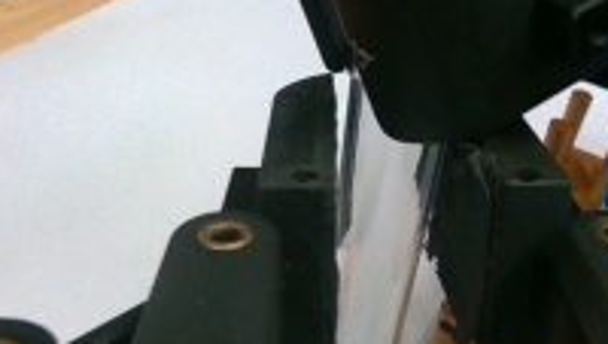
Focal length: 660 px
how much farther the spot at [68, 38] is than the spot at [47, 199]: 11 centimeters.
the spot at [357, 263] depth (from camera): 9 centimeters.
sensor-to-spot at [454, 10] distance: 6 centimeters.
